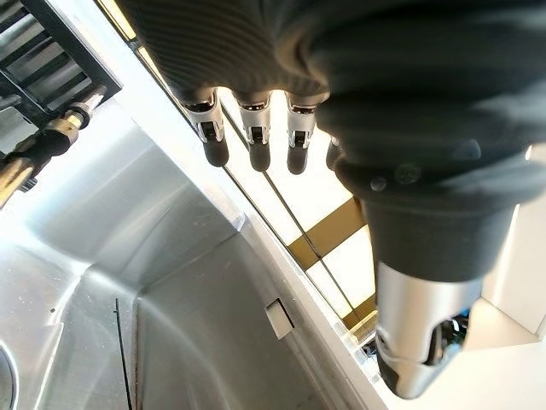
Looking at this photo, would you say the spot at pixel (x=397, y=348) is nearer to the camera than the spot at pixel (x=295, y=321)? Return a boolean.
true
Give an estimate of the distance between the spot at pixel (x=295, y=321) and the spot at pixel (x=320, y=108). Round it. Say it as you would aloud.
thirteen inches
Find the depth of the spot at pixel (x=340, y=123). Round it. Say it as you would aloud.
two inches
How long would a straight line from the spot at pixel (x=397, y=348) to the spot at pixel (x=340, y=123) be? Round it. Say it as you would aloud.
three inches
